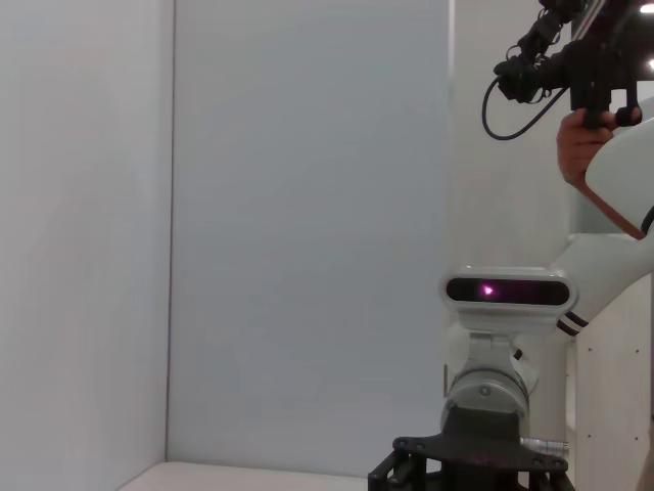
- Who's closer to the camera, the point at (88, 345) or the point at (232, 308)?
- The point at (88, 345), it seems.
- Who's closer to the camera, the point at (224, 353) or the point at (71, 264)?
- The point at (71, 264), it seems.
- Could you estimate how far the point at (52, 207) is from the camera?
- It's roughly 61.3 centimetres from the lens.
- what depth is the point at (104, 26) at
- It's roughly 68.8 centimetres from the lens.
